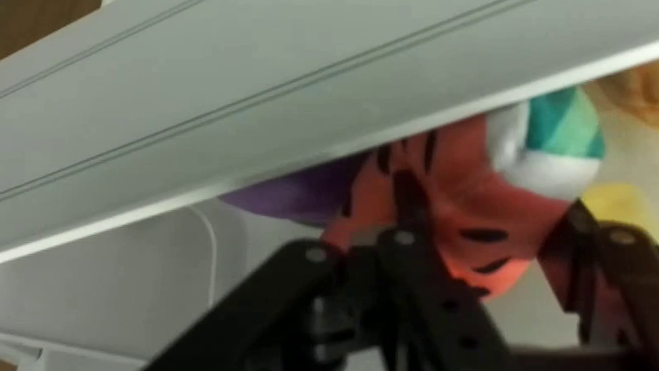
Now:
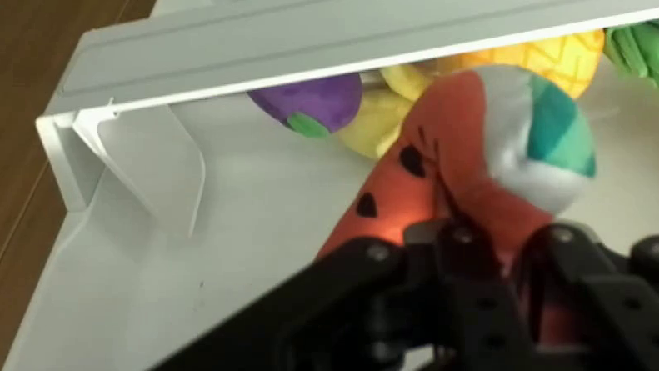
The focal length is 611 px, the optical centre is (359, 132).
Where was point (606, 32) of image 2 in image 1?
out of view
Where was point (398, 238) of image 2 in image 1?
moved
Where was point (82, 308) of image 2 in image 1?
out of view
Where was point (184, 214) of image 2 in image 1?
hidden
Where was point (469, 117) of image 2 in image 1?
moved
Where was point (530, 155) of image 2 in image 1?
moved
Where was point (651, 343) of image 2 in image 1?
on the gripper
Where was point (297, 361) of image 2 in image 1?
on the gripper
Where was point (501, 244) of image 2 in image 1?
on the gripper
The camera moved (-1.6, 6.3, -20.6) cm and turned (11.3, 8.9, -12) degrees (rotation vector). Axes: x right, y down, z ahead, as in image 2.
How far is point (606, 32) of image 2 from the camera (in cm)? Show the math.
Same point in image 1: out of view, so can't triangulate
Depth ≈ 35.1 cm
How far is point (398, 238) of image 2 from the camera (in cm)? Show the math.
Same point in image 1: it moved, so can't triangulate
Depth ≈ 15.8 cm
